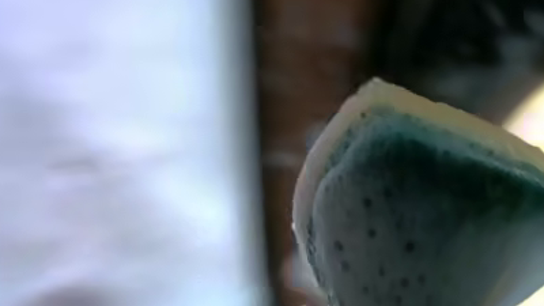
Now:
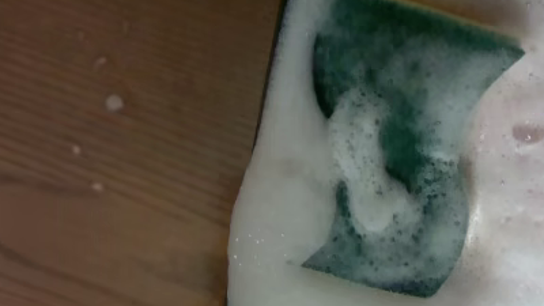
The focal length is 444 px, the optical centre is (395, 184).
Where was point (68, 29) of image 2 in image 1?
out of view
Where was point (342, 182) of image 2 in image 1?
out of view
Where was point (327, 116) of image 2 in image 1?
out of view
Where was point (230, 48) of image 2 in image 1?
out of view
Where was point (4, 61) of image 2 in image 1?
out of view
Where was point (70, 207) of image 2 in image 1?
out of view
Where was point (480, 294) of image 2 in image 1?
out of view
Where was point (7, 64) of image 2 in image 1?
out of view
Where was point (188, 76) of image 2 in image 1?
out of view
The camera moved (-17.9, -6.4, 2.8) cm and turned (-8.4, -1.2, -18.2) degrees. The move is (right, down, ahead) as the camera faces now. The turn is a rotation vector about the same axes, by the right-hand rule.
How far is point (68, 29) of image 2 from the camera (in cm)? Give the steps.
Match in image 1: out of view, so can't triangulate
Depth by eye ≈ 19.8 cm
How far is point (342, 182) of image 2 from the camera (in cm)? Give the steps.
Match in image 1: out of view, so can't triangulate
Depth by eye ≈ 17.3 cm
